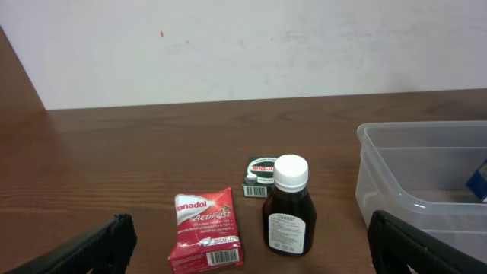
Operator: Drawing a vertical line through the white cap at 290,164, how many of the red Panadol pack and the white cap at 290,164 lie strictly to its left in the picture: one or none?
Robot: One
Operator: Drawing a vertical line through the white cap at 290,164, how many of the red Panadol pack and the white cap at 290,164 lie strictly to its left in the picture: one or none?
Robot: One
